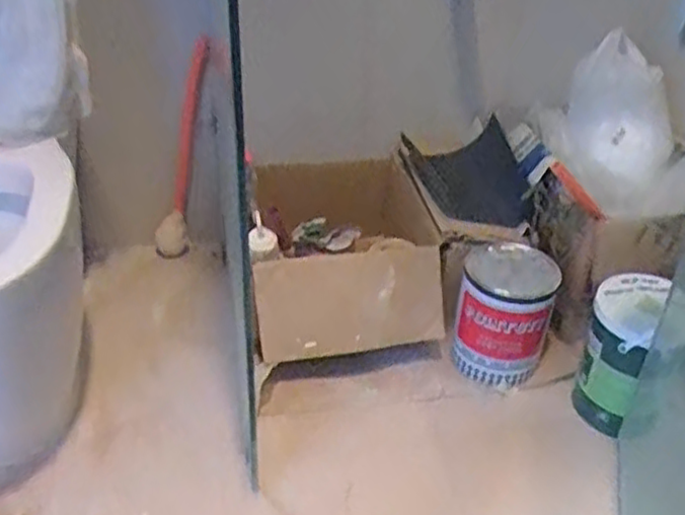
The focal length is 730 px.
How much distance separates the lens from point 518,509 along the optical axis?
1127mm

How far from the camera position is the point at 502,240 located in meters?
1.335

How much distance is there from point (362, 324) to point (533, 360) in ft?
1.032

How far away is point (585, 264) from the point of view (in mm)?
1317

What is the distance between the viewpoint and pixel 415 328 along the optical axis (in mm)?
1330

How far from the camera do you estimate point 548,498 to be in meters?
1.140

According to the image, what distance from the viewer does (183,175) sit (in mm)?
1500

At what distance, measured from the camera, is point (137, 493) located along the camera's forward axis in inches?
42.73

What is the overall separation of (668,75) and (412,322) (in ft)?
2.134

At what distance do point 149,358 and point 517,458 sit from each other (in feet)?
2.564

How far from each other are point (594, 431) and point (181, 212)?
36.64 inches

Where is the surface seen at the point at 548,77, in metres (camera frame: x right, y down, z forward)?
(0.406, -0.354, 1.442)

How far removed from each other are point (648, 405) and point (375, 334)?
463 mm

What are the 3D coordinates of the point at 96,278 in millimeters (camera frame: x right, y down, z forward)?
(-550, 47, 1640)

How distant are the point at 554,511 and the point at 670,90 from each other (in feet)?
2.550

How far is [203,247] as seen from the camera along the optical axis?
1631 millimetres

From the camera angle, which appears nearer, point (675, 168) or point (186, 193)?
point (675, 168)

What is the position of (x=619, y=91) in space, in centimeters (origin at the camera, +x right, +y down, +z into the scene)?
(50.5, -30.2, 133.5)

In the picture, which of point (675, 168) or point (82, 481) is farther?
point (675, 168)

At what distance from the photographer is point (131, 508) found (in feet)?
3.521

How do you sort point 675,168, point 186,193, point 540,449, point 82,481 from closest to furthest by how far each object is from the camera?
point 82,481, point 540,449, point 675,168, point 186,193

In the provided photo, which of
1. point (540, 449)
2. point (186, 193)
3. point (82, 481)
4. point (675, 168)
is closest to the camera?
point (82, 481)
